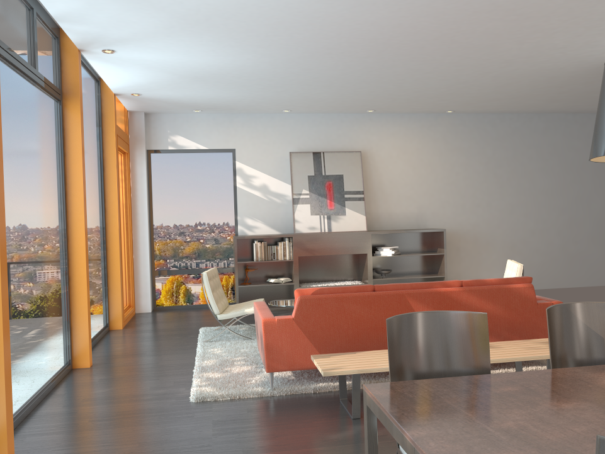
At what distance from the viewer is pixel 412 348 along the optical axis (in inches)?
100

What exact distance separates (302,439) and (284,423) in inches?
12.5

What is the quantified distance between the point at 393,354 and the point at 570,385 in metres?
0.72

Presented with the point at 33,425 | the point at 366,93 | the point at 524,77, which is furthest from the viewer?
the point at 366,93

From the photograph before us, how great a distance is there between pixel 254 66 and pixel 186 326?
139 inches

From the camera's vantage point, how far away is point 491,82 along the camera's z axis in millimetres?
7463

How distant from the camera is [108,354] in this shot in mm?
6093

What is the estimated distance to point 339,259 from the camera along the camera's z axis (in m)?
8.72

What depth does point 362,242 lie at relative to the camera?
8765 millimetres

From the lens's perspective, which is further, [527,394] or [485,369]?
[485,369]

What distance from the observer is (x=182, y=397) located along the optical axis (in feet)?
14.9

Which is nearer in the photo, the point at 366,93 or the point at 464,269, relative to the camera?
the point at 366,93

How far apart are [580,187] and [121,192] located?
26.1 feet

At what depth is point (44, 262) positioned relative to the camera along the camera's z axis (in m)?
4.84

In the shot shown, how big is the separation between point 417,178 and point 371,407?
7.73 meters

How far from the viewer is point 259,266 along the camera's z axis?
9046mm

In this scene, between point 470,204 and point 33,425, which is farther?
point 470,204

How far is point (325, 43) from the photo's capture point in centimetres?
555

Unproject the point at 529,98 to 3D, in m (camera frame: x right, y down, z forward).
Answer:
(3.50, -1.98, 8.58)

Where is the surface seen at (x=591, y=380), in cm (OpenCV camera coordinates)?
(120, 64, 230)

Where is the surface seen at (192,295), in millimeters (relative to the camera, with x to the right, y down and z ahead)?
(-1794, 1107, 9111)

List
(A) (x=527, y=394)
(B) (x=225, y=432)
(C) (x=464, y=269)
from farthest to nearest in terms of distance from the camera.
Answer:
1. (C) (x=464, y=269)
2. (B) (x=225, y=432)
3. (A) (x=527, y=394)

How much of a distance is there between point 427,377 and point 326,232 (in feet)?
21.2
